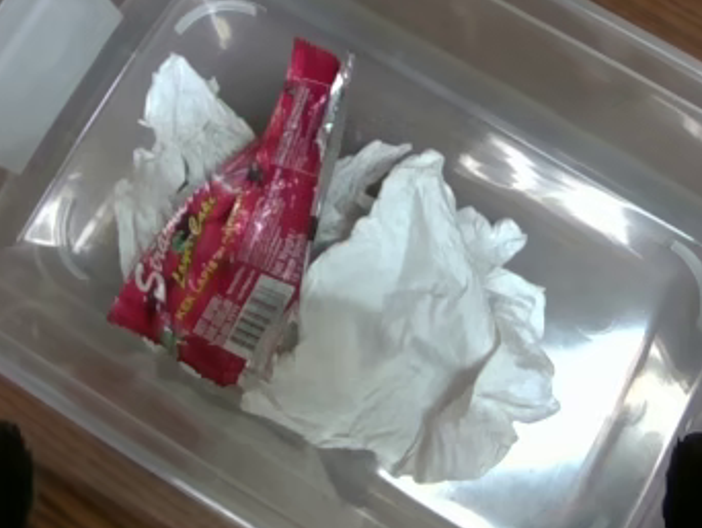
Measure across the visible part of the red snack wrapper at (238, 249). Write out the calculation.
Actual span: about 12.9 cm
Edge pixels: (177, 357), (340, 71)
Span in the image = sqrt((340 - 177)^2 + (357 - 71)^2) = 329 px
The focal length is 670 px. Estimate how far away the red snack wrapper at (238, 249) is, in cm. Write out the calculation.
Depth = focal length * actual span / span in the image = 670 * 12.9 / 329 = 26.3 cm
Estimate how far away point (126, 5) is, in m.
0.291
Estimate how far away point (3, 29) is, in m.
0.230
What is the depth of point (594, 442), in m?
0.288
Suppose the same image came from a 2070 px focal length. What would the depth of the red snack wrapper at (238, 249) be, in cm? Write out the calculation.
Depth = focal length * actual span / span in the image = 2070 * 12.9 / 329 = 81.2 cm
